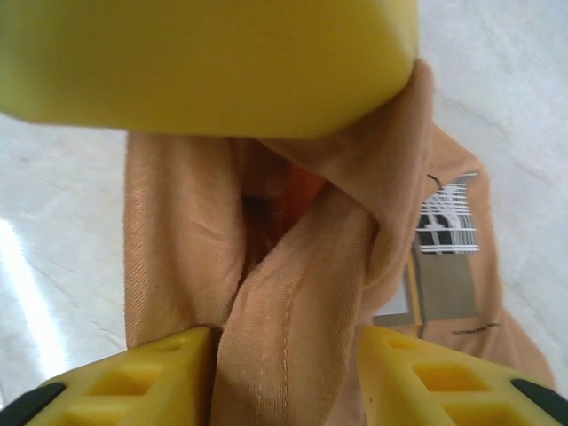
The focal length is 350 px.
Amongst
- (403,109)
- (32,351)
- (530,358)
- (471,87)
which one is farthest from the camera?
(471,87)

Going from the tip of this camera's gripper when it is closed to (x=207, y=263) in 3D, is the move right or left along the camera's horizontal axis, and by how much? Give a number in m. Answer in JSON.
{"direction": "left", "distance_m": 0.020}

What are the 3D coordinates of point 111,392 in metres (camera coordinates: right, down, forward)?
(-0.033, 0.035, 0.067)

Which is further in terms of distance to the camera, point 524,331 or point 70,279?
point 524,331

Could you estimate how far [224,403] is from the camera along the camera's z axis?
0.247 ft

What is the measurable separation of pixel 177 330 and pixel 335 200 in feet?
0.166

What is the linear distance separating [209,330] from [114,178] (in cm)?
19.2

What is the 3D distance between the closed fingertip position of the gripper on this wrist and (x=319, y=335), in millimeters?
19

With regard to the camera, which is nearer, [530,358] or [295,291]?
[295,291]

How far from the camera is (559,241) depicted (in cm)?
30.4

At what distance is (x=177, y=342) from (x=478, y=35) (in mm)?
408

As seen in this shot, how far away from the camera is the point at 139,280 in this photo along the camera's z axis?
0.273ft

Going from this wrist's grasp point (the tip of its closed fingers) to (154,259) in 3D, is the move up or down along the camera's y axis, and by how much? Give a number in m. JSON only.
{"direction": "up", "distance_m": 0.024}

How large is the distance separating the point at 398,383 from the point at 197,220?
2.22 inches

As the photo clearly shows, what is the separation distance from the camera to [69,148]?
0.242m

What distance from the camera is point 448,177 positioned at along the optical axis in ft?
0.864

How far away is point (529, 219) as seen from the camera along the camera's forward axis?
0.303m

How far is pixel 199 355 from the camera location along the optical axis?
7.6cm

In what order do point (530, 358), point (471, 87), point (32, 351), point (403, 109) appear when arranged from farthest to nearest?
1. point (471, 87)
2. point (530, 358)
3. point (32, 351)
4. point (403, 109)

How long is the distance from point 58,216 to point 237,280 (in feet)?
0.649

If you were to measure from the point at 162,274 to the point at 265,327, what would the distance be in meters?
0.028

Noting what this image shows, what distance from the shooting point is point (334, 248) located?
8.1 centimetres

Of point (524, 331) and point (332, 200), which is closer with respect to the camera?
point (332, 200)

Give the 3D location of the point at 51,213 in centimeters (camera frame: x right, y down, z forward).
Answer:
(-15.2, 0.0, 22.9)

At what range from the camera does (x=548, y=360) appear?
0.272m

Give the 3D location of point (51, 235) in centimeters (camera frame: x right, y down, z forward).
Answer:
(-14.9, 1.4, 22.6)

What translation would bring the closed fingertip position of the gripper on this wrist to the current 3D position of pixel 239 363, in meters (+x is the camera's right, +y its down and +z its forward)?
(-0.011, -0.002, -0.016)
